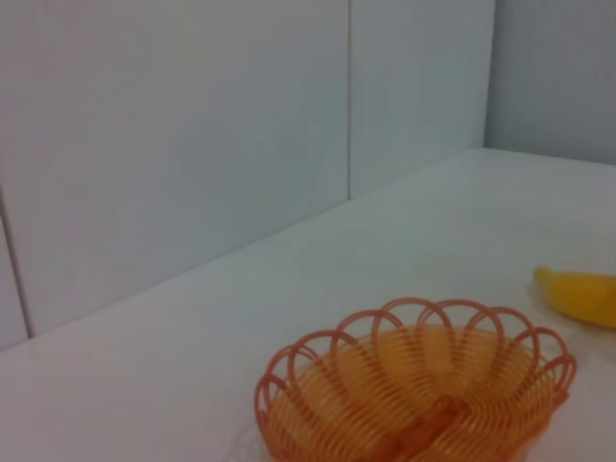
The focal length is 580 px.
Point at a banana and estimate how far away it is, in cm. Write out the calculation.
Pixel: (583, 293)
Endpoints: (572, 317), (578, 272)
Apparent size = √((578 − 572)² + (317 − 272)²) = 45 px
True size ≈ 3.4 cm
Distance from the camera = focal length × true size / apparent size = 580 × 3.4 / 45 = 43.8 cm
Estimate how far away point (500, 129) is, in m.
0.921
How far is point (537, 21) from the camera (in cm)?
83.9
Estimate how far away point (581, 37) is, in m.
0.806
